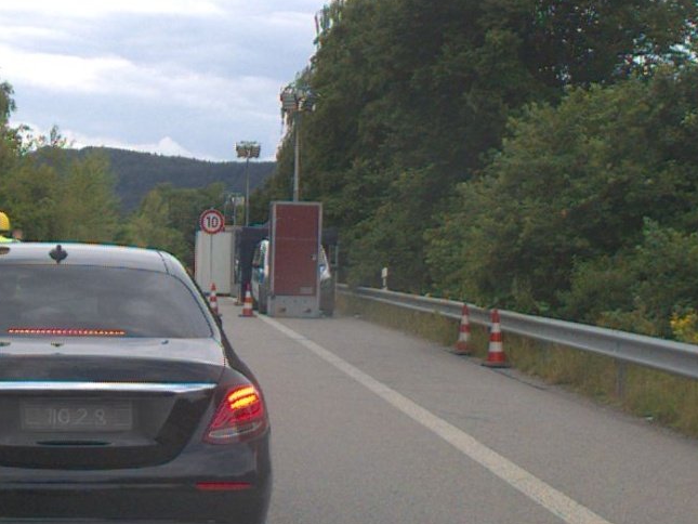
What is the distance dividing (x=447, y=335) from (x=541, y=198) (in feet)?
16.5

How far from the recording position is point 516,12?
4211 centimetres

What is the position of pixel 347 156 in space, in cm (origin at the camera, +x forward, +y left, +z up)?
(6216, 8, 354)

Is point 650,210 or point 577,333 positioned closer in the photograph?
point 577,333

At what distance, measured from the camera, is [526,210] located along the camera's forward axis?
85.1ft

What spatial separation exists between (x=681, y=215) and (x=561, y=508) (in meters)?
15.2

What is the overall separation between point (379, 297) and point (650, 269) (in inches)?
783

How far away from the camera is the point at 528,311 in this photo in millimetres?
25492

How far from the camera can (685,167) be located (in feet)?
84.3

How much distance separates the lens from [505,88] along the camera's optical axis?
140ft

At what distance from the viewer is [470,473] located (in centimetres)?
1220

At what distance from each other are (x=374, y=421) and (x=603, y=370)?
5.41 metres

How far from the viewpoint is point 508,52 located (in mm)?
42218

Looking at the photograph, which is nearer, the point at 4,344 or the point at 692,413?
the point at 4,344

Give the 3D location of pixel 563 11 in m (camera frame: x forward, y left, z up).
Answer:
(42.24, -5.02, 5.67)

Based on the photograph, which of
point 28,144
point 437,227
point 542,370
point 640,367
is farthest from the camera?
point 28,144

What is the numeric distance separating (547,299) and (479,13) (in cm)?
1786

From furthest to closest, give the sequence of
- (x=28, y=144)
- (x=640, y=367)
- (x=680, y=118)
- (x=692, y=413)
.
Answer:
(x=28, y=144) → (x=680, y=118) → (x=640, y=367) → (x=692, y=413)

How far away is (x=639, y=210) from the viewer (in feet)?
83.7

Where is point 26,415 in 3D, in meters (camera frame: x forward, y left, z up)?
(6.80, 1.27, -0.58)

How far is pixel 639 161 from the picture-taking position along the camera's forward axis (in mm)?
25720

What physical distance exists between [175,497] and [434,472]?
5488 mm

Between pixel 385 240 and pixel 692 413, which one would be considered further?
pixel 385 240
